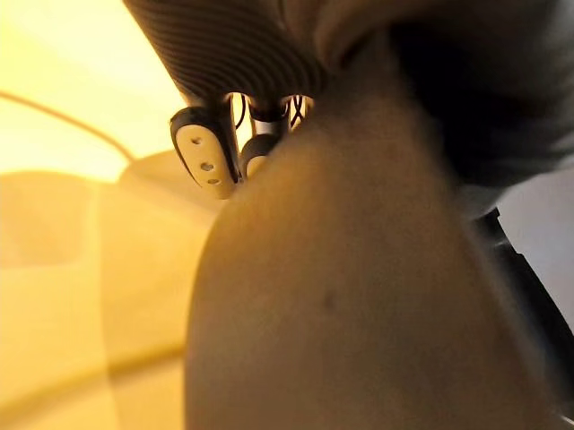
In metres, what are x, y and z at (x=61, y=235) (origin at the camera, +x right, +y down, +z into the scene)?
(-0.132, 0.007, 0.154)

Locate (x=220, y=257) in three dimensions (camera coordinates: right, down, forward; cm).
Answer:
(-2.3, 1.1, 8.2)

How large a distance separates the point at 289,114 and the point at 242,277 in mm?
61

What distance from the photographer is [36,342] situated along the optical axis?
0.478ft

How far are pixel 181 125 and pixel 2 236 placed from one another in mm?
130

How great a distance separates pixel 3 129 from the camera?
5.26 inches

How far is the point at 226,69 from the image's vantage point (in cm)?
7.0

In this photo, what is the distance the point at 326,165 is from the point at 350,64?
0.069ft

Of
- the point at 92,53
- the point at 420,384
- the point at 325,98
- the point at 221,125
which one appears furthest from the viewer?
the point at 92,53

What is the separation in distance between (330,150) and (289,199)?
0.015 meters

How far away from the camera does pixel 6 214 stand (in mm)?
139

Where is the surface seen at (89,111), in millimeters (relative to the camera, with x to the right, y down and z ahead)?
(-118, -63, 156)

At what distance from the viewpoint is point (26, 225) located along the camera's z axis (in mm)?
144

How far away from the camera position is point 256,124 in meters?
0.100

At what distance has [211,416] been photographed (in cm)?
6.9

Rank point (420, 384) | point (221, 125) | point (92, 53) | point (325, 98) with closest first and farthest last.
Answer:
point (420, 384), point (325, 98), point (221, 125), point (92, 53)

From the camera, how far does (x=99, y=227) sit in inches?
6.53

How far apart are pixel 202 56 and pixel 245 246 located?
1.91 inches

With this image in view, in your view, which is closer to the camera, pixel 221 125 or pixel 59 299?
pixel 221 125

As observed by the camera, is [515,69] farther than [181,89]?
No

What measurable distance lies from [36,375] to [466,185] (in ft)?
0.717

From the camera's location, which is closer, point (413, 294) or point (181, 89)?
point (413, 294)

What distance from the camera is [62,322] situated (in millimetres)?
153
